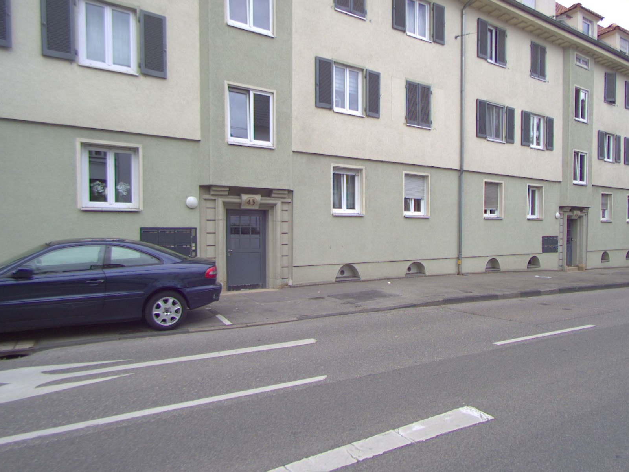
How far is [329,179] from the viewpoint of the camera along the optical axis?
38.4ft

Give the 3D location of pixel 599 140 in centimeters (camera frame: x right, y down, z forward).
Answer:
(1493, -479, 1981)

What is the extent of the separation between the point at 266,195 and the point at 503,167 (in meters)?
10.5

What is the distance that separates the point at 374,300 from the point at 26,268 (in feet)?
20.5

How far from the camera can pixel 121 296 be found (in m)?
5.99

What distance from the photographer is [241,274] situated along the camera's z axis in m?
10.7

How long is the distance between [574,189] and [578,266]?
3564 mm

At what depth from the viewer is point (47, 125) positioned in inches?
322

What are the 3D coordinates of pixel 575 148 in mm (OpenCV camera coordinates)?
(12408, -3990, 18028)

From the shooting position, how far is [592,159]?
19108 mm

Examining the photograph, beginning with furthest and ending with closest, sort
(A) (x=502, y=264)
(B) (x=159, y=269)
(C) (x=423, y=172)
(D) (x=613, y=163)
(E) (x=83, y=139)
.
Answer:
(D) (x=613, y=163), (A) (x=502, y=264), (C) (x=423, y=172), (E) (x=83, y=139), (B) (x=159, y=269)

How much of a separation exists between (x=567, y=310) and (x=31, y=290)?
9719 millimetres

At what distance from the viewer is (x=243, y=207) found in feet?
35.0

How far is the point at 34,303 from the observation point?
5.36m

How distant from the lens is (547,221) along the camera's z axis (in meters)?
17.4

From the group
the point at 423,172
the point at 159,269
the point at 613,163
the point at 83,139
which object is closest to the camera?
the point at 159,269

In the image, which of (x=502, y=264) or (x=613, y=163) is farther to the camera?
(x=613, y=163)

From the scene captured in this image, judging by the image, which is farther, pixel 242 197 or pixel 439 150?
pixel 439 150

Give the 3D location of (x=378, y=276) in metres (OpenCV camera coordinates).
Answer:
(2.05, 1.23, 12.27)

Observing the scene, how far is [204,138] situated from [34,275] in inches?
202

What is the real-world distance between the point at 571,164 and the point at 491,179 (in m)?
5.80

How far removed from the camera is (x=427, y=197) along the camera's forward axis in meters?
13.6

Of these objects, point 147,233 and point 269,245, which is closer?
point 147,233
